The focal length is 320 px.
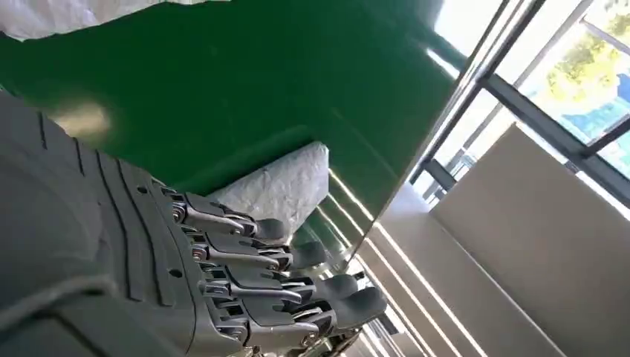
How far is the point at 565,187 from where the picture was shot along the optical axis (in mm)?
2687

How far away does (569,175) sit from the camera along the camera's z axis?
2.63 metres

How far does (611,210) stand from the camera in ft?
8.15

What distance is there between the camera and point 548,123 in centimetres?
270.9

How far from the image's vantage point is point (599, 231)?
263.1cm

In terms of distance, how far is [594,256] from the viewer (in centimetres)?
275.7

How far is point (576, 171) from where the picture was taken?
8.624 ft

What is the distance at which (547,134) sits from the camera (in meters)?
2.70

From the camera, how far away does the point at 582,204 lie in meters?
2.64
